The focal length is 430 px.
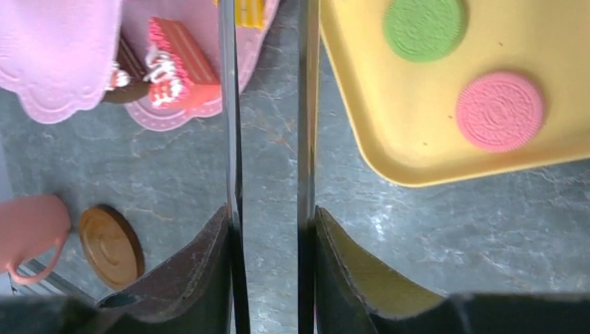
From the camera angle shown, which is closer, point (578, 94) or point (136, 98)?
point (578, 94)

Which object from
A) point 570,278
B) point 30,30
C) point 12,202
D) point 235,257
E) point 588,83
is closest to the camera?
point 235,257

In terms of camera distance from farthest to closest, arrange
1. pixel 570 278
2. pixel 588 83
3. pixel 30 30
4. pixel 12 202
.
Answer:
pixel 12 202 > pixel 30 30 > pixel 570 278 > pixel 588 83

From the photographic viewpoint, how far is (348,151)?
1.001 ft

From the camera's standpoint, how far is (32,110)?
293 millimetres

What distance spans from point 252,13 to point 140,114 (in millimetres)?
160

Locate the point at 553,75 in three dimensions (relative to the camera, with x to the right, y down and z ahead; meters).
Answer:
(0.133, -0.047, 0.225)

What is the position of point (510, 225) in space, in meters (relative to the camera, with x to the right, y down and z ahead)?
(0.129, 0.035, 0.261)

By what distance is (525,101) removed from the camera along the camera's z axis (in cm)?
23.0

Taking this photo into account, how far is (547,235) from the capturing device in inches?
9.92

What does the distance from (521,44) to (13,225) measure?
0.539 metres

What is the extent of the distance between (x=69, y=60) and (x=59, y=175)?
0.311 metres

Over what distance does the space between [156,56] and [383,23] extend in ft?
0.548

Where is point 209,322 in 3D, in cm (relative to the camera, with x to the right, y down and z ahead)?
(-1.6, 2.9, 7.8)

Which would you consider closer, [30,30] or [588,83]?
[588,83]

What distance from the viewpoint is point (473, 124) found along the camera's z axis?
24.7cm

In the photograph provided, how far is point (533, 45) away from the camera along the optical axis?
0.740 ft

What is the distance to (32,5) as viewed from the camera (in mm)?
283

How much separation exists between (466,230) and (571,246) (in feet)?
0.183

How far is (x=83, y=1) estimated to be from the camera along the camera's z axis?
250 millimetres

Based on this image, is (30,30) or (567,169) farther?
(30,30)

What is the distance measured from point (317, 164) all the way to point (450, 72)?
0.115 m

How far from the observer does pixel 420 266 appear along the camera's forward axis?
30.1 centimetres
